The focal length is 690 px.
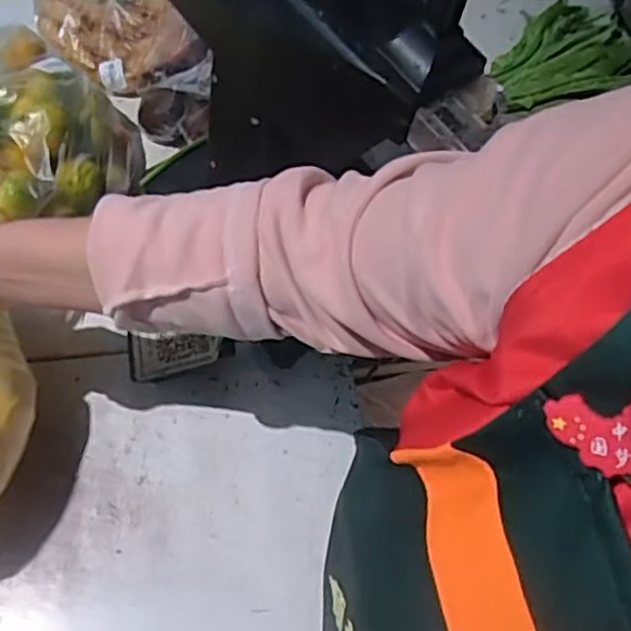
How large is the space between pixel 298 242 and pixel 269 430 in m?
0.317

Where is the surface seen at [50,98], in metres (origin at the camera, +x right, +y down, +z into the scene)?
(-0.266, -0.218, 0.668)

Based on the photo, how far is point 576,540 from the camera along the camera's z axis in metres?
0.237

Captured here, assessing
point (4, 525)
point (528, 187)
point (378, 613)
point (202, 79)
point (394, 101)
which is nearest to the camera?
point (528, 187)

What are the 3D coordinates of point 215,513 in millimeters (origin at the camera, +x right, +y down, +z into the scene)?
(-91, 176, 633)

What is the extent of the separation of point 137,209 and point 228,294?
0.259 ft

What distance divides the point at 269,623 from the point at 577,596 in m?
0.418

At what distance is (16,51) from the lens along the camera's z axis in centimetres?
68.6

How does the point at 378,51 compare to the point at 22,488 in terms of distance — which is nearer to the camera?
the point at 378,51

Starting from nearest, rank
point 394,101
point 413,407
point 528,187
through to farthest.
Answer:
point 528,187, point 413,407, point 394,101

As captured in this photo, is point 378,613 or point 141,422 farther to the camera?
point 141,422

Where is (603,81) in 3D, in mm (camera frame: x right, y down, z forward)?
(336, -274, 810)

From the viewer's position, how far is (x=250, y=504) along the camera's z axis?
641 millimetres

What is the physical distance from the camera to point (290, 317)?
1.399 feet

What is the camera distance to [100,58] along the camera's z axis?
833 millimetres

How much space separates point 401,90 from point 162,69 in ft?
1.520

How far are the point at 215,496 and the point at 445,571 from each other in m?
0.392

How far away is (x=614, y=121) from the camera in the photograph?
0.790 feet

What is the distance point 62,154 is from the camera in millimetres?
665

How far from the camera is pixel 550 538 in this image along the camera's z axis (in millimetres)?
246

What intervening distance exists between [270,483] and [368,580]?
33.4cm

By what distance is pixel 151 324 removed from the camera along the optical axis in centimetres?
44.0

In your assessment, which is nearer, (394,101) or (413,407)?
(413,407)
